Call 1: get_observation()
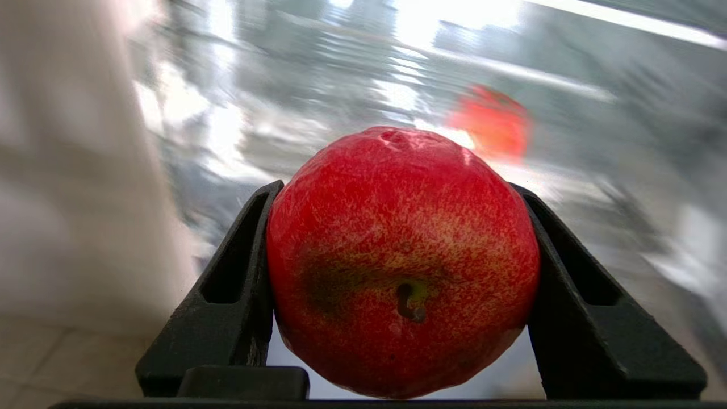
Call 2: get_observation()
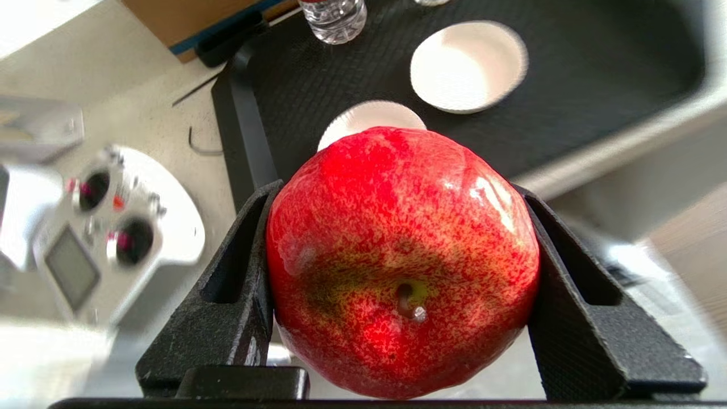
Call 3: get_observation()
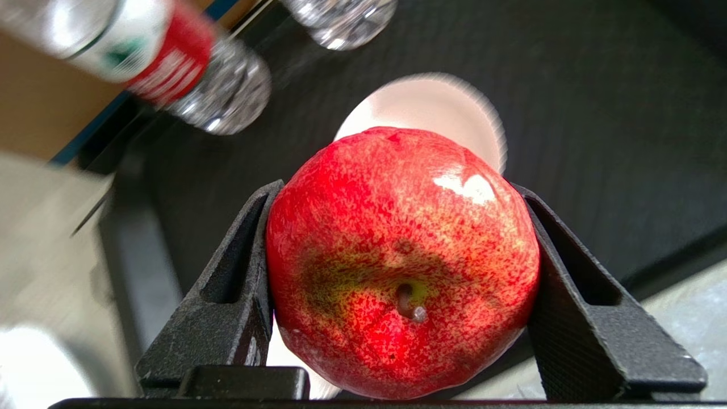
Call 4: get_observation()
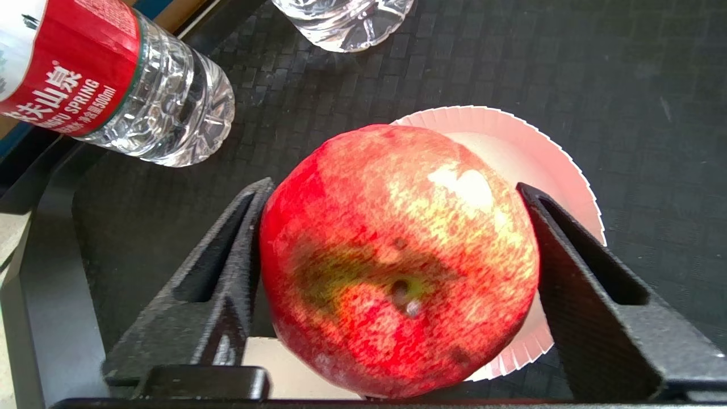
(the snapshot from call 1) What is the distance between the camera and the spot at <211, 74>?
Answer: Somewhere near 450 mm.
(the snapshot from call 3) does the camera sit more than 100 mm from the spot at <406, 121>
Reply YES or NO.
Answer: YES
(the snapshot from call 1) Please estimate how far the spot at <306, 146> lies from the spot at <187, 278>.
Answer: They're about 479 mm apart.
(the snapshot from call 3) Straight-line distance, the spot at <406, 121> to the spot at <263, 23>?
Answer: About 160 mm, straight-line.
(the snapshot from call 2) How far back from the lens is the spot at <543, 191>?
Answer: 306 mm, roughly.
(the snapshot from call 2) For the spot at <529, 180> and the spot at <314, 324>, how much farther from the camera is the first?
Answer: Close to 216 mm.
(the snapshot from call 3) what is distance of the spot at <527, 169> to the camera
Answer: Maybe 206 mm.
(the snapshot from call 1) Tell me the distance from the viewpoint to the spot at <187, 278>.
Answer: 779 mm or so.
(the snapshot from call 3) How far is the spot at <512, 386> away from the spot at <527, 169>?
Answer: Best guess: 117 mm.
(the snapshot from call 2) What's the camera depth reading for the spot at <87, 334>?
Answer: Maybe 337 mm.
